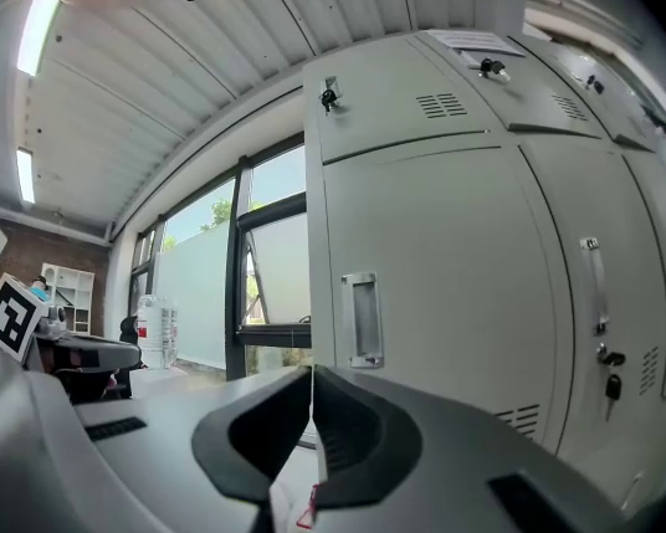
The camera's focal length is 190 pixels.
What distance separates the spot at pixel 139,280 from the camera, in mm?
Approximately 2041 mm
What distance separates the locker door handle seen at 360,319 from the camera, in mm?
Approximately 206 mm
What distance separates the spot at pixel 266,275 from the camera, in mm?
Approximately 1281 mm
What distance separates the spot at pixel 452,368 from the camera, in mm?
Approximately 163 mm
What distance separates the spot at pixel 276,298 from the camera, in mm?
Approximately 1228 mm
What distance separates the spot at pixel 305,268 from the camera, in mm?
Approximately 1181 mm
